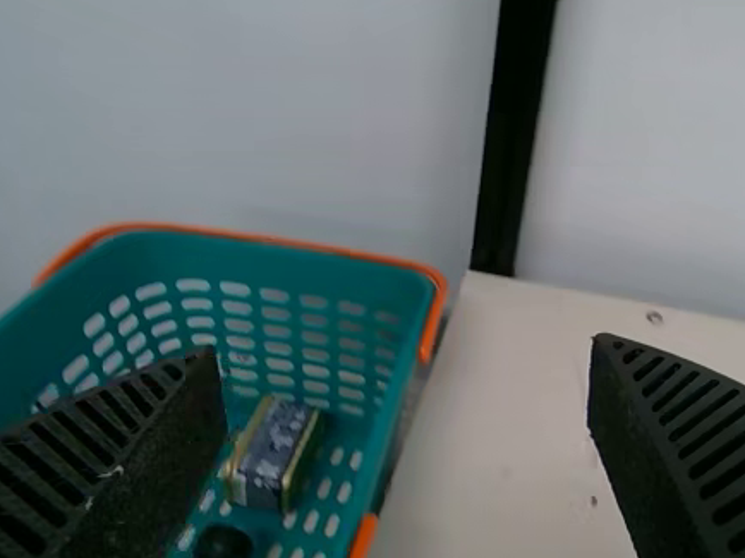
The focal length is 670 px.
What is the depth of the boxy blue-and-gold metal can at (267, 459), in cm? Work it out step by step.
Actual span ≈ 9.9 cm
Edge pixels: (249, 507), (292, 399)
Span in the image = √((292 − 249)² + (507 − 399)²) = 116 px
Distance from the camera = focal length × actual span ÷ span in the image = 670 × 9.9 ÷ 116 = 57.2 cm
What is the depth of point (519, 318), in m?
0.569
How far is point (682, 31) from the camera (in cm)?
49.9
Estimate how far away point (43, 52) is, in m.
0.633
